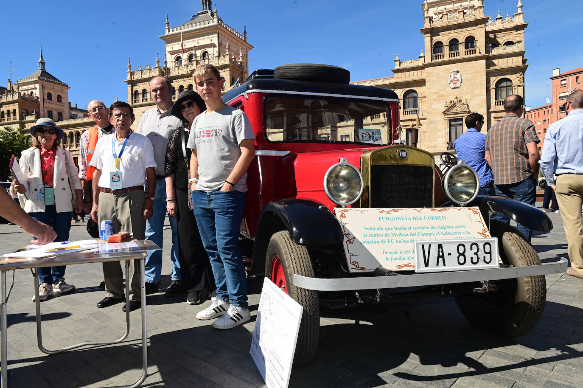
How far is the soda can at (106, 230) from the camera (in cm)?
305.1
